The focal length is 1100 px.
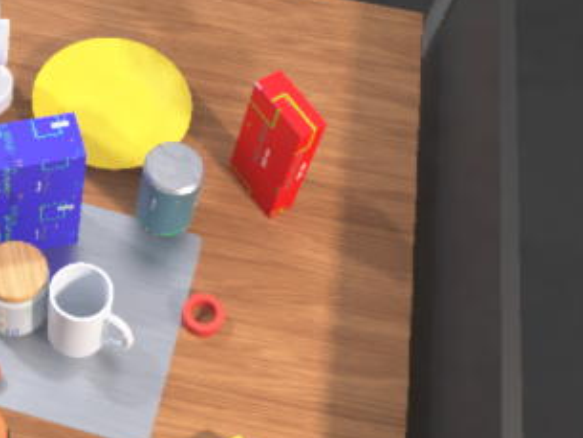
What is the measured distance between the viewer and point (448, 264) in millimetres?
1426

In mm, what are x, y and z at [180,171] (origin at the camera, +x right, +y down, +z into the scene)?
(-130, -56, 1291)

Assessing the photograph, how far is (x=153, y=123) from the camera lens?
1.445 meters

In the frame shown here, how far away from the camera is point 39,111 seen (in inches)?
54.95

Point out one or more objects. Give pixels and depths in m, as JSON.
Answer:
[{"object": "mug", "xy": [83, 301], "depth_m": 1.287}]

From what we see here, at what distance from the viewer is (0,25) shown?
1298 millimetres

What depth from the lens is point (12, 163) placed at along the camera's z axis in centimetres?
114.3

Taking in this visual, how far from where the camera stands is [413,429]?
143.5 centimetres

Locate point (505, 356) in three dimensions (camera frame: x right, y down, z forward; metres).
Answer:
(0.214, 0.140, 1.178)

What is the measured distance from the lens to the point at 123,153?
55.31 inches

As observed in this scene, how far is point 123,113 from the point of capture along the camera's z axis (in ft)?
4.732
